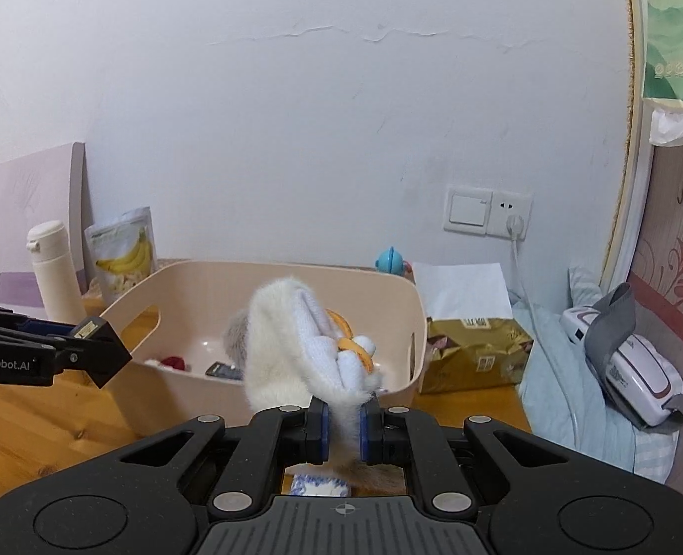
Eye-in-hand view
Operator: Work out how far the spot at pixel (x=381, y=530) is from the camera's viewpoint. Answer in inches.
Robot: 1.9 inches.
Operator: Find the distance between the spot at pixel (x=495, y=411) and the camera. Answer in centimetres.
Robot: 36.8 centimetres.
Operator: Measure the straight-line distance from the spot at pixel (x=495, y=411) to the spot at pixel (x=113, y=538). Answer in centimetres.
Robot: 40.4 centimetres.
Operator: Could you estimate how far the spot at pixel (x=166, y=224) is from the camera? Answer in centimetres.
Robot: 73.5 centimetres.
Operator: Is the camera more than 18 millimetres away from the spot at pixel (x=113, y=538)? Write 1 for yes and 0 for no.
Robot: 1
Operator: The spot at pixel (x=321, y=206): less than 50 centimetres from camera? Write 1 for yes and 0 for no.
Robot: 0
